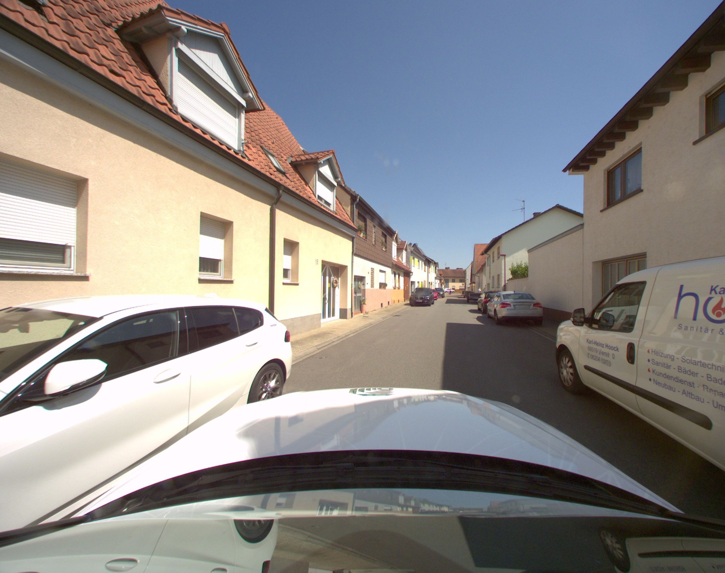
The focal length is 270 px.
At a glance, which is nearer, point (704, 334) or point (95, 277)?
point (704, 334)

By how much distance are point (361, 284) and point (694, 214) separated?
1236cm

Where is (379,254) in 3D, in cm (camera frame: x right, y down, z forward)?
(81, -203, 1843)

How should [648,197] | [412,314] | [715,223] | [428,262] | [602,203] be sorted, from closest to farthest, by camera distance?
[715,223]
[648,197]
[602,203]
[412,314]
[428,262]

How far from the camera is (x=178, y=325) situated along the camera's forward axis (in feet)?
7.93

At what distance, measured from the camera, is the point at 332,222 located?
35.0 feet

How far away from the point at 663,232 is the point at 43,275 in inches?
438

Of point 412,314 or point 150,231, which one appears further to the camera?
point 412,314

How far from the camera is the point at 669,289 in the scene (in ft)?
7.70

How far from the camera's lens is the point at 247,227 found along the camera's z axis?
6.52 metres

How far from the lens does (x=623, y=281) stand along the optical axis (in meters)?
2.97

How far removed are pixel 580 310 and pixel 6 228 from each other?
7075 millimetres

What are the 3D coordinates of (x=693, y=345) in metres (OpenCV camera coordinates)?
(2.46, 0.45, 2.04)

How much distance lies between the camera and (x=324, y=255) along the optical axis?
10.4 m

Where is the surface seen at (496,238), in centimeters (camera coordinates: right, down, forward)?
(1190, -422, 2497)

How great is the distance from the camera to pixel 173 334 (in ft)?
7.57

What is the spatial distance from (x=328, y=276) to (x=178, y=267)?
7.05m

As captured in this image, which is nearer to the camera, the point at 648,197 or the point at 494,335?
the point at 648,197

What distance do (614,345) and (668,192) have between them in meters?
5.79

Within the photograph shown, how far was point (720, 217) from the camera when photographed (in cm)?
491

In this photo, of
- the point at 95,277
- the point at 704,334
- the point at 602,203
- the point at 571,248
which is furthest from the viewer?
the point at 571,248

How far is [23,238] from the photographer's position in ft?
10.8

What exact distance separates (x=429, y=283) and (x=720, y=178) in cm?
4533
